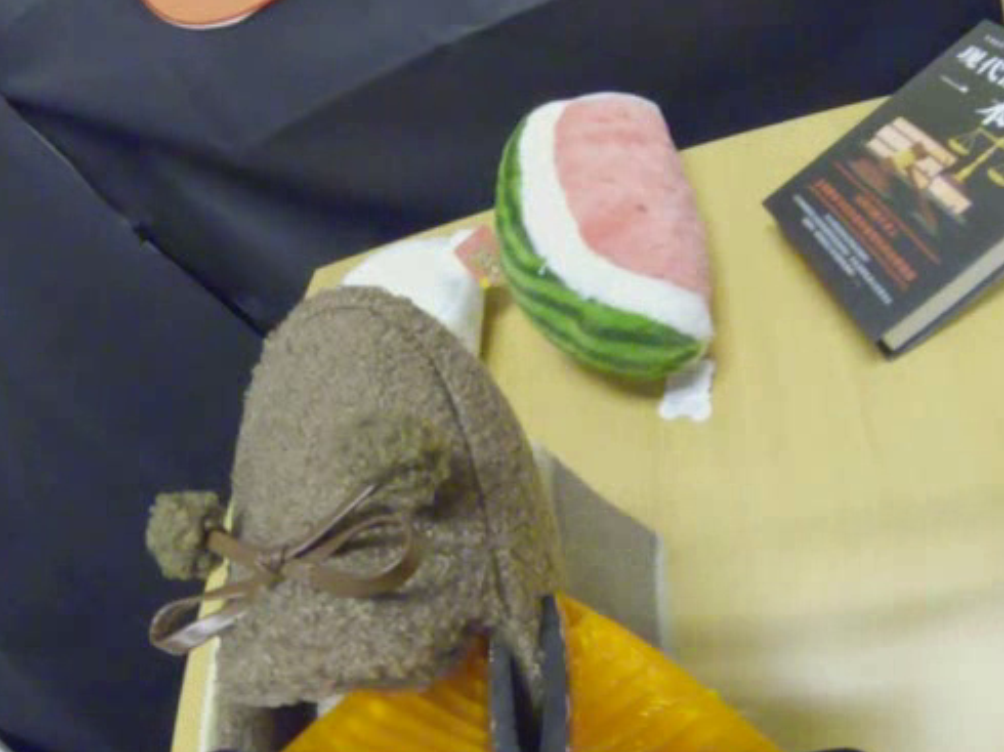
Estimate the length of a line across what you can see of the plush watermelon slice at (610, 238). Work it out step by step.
Physical span ≈ 14.7 cm
Edge pixels: (501, 259), (701, 222)
Span in the image = sqrt((701 - 501)^2 + (259 - 222)^2) = 203 px
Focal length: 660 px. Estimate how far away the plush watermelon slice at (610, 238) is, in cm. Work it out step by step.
Depth = focal length * physical span / span in the image = 660 * 14.7 / 203 = 47.8 cm
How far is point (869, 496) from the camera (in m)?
0.360
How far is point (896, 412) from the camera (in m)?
0.389
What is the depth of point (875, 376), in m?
0.416
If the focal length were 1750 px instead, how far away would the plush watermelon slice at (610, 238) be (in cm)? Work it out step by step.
Depth = focal length * physical span / span in the image = 1750 * 14.7 / 203 = 126.7 cm
